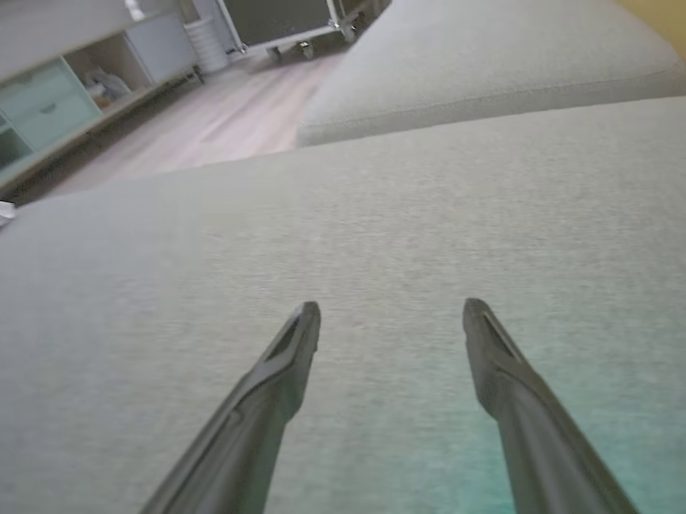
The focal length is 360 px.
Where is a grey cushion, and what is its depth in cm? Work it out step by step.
Pixel: (461, 57)
Opposite edges: (332, 74), (653, 31)
Size in the image = sqrt((653 - 332)**2 + (74 - 31)**2) = 324 px
Physical size ~ 49.4 cm
Distance from the camera = focal length * physical size / size in the image = 360 * 49.4 / 324 = 54.9 cm
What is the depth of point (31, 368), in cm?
20.4
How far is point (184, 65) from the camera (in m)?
2.448
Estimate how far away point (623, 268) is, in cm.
16.0
